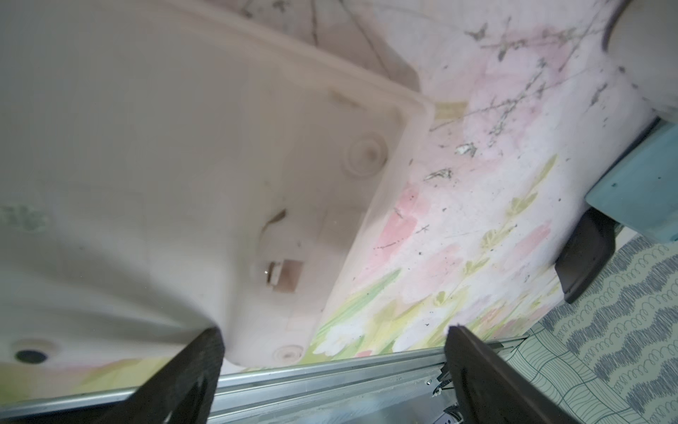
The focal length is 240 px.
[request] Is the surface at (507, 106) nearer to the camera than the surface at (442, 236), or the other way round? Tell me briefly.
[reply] The surface at (507, 106) is nearer the lens.
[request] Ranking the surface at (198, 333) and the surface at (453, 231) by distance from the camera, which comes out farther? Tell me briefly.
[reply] The surface at (453, 231) is the farther one.
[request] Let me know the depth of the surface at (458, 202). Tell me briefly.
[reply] Roughly 159 millimetres from the viewpoint.
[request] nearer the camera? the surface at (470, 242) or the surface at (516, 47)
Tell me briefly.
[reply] The surface at (516, 47) is closer to the camera.
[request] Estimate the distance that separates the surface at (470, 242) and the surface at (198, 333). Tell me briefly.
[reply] Somewhere around 197 millimetres.
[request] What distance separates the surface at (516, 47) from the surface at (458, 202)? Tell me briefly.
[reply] roughly 82 millimetres
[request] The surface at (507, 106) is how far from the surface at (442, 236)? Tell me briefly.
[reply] The distance is about 85 millimetres.
